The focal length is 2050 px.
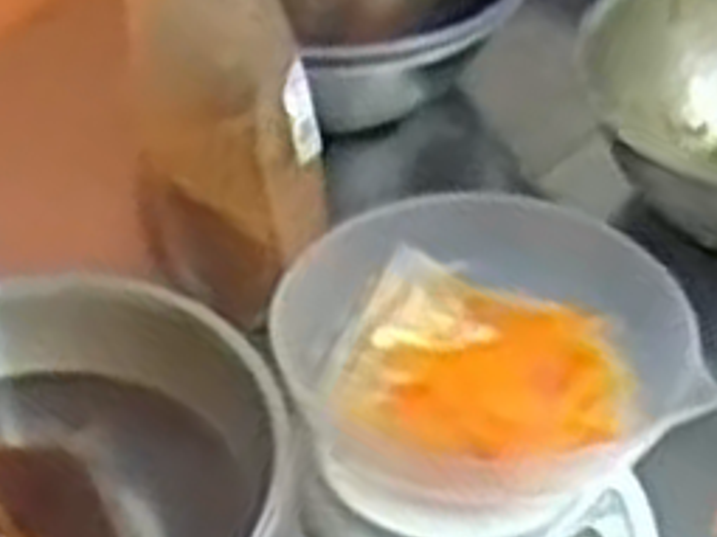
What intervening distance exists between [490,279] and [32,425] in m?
0.20

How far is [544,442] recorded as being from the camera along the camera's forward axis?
30.36 inches

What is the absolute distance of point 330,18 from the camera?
97.0cm

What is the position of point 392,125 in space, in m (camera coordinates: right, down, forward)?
(0.016, -0.067, 0.967)

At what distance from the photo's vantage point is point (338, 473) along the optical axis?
2.513 feet

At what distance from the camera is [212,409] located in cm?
79.5

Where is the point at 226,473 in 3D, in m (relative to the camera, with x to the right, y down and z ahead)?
(-0.051, 0.080, 0.797)

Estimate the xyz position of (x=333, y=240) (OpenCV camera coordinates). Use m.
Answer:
(-0.010, -0.011, 0.834)

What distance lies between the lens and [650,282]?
810mm

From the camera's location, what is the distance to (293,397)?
0.76 metres

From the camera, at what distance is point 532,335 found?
0.80 metres

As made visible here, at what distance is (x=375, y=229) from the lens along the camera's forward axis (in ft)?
2.74

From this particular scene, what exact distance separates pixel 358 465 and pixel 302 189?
4.96 inches

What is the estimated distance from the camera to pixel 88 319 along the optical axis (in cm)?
78.8

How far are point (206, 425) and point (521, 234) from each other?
0.493 ft
